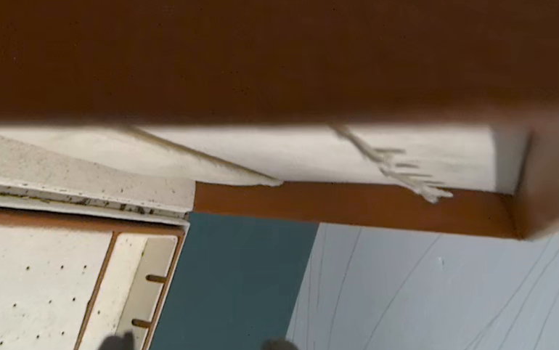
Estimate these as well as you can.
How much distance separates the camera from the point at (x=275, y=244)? Roughly 59.4 centimeters from the viewpoint.
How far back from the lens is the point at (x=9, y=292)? Around 18.6 centimeters.
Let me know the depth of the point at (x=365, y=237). About 76.1 centimeters.
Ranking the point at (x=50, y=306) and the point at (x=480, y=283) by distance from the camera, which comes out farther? It would be the point at (x=480, y=283).
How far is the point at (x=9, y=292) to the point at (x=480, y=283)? That's roughly 63.2 centimeters.
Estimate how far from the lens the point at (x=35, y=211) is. 18.9 centimeters from the camera.
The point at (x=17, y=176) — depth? 17.3 centimeters or so.
